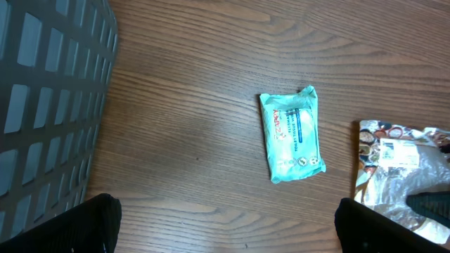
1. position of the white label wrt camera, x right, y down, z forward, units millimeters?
(259, 40, 339)
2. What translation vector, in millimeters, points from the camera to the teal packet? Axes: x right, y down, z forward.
(86, -24, 310)
